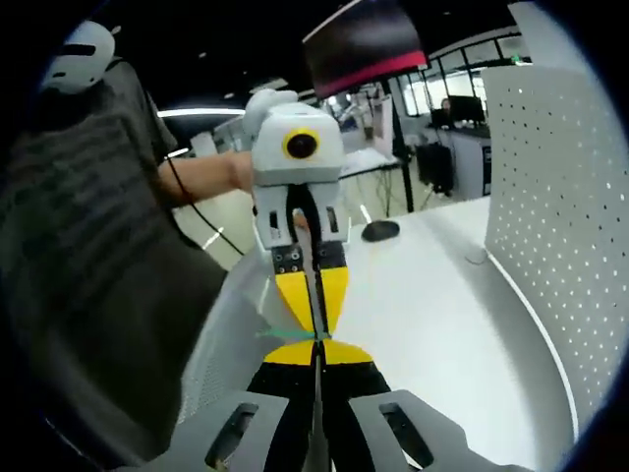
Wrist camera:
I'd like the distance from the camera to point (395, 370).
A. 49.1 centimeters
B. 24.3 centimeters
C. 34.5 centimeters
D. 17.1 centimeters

B

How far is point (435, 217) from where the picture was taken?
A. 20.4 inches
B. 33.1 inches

A

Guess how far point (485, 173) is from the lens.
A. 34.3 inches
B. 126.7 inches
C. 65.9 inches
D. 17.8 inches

C

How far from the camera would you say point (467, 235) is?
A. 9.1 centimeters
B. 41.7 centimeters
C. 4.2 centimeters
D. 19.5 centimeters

B

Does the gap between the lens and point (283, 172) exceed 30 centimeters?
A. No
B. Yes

A

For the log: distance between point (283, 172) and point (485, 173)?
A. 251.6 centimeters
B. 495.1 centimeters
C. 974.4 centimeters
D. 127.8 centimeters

A

